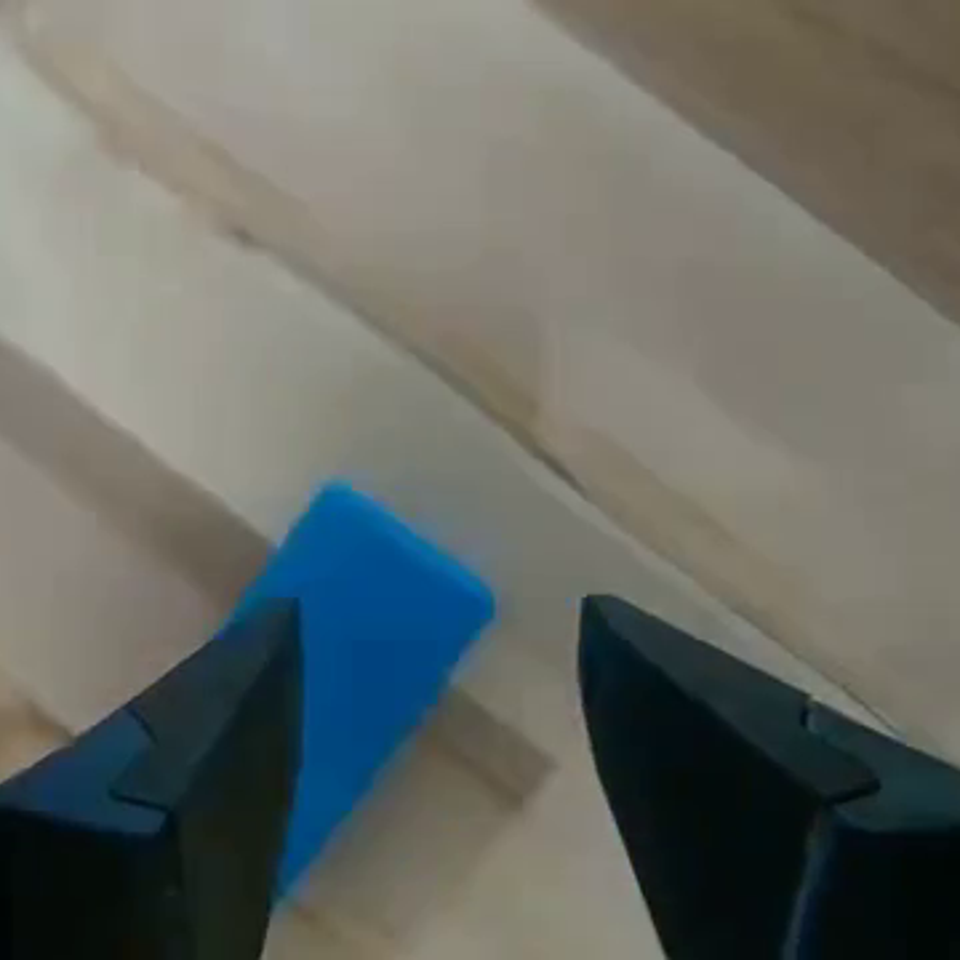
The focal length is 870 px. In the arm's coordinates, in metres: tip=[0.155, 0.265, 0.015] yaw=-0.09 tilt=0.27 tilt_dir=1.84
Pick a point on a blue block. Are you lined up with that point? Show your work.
Blue block: at (396, 609)
Spot straight below the gripper: (452, 605)
Error right in the image ≈ -0.008 m
Error up in the image ≈ -0.001 m
Image right, in the arm's axes = (cos(yaw), sin(yaw)) = (cos(-0.09), sin(-0.09)) = (0.996, -0.090)
Image up, in the arm's axes = (-sin(yaw), cos(yaw)) = (0.090, 0.996)
Move = error right × image right + error up × image up = -0.008 × (0.996, -0.090) + (-0.001) × (0.090, 0.996) = (-0.008, 0.000) m
Goal = tip + move = (0.155, 0.265) + (-0.008, 0.000) = (0.147, 0.265) m
Distance to move = √((-0.008)² + 0.000²) = 0.008 m
Lined up (within 0.02 m)? 0.008 < 0.02, so yes
